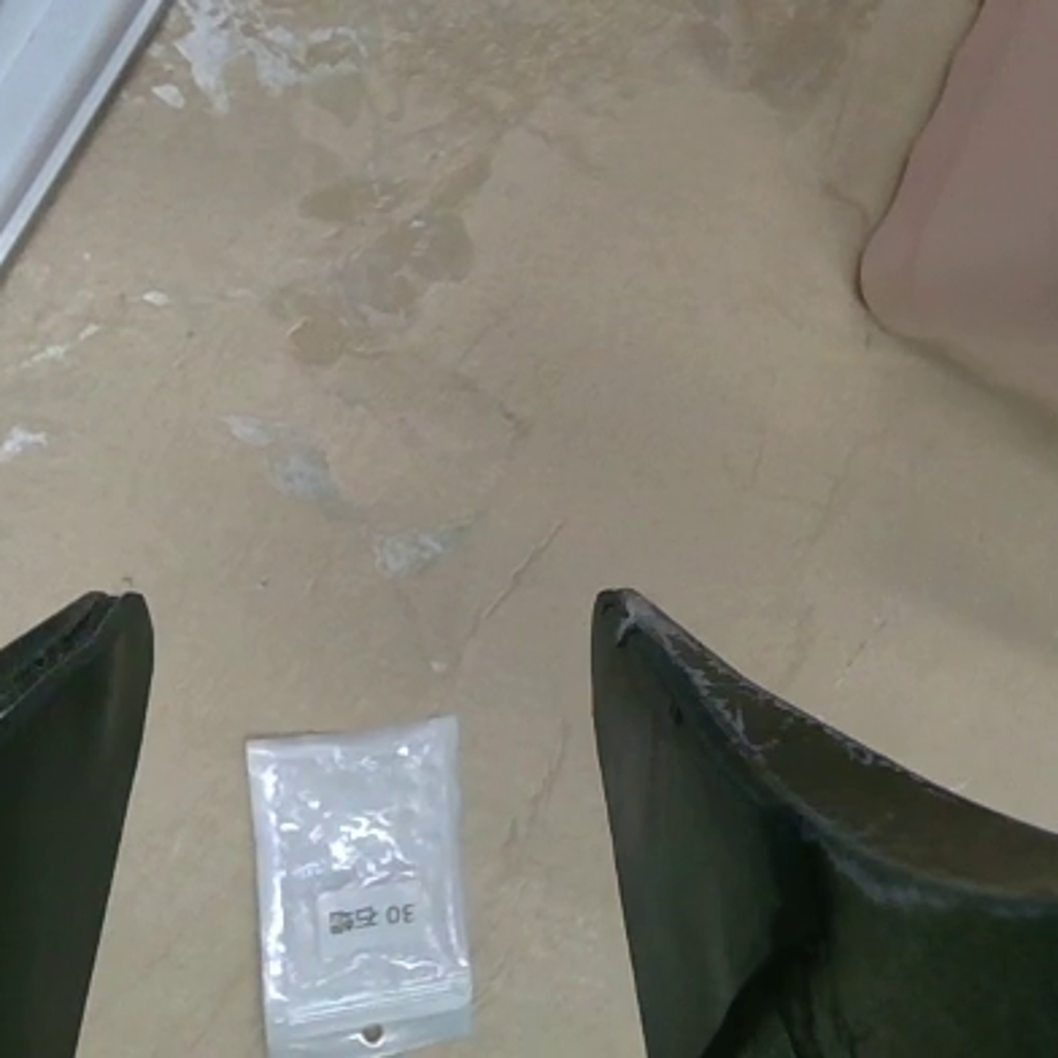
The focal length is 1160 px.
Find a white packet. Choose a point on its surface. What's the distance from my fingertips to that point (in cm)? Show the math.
Where the fingertips would meet: at (366, 618), depth ≈ 14.8 cm
White packet: at (365, 964), depth ≈ 32.5 cm
Forward = object depth - fingertip depth = 32.5 - 14.8 = 17.7 cm
Right of the fingertips ≈ -1.0 cm
Down from the fingertips ≈ 12.8 cm
Total distance = √(forward² + right² + down²) = √(17.7² + (-1.0)² + 12.8²) = 21.9 cm
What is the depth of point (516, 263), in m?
0.322
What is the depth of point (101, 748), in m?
0.123
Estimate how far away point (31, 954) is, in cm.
10.2
